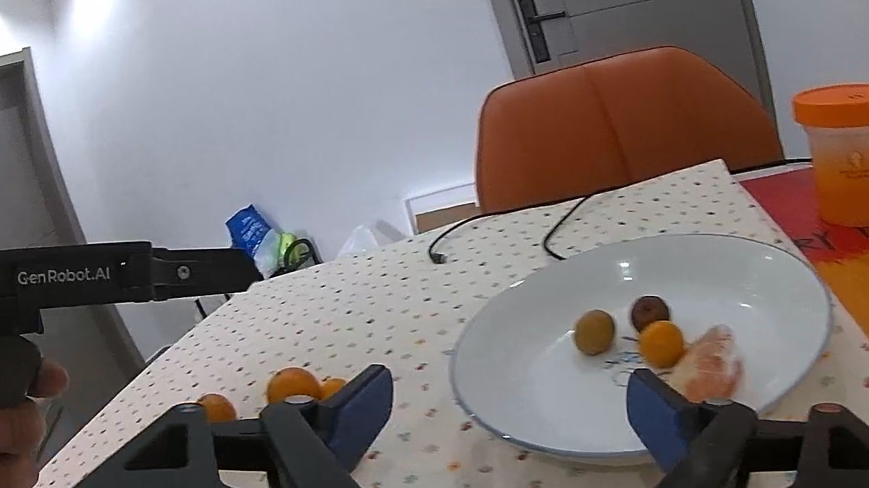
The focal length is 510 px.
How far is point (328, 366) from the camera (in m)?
0.402
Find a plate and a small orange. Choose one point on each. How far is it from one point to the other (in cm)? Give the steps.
Plate: pixel (521, 376), depth ~ 29.8 cm
Small orange: pixel (662, 343), depth ~ 26.8 cm
Offset across the image ~ 8.0 cm
Depth offset = 29.8 - 26.8 = 3.0 cm
Total distance = sqrt(offset across the image**2 + depth offset**2) = sqrt(8.0**2 + 3.0**2) = 8.5 cm
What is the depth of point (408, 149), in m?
1.900
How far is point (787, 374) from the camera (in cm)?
20.4
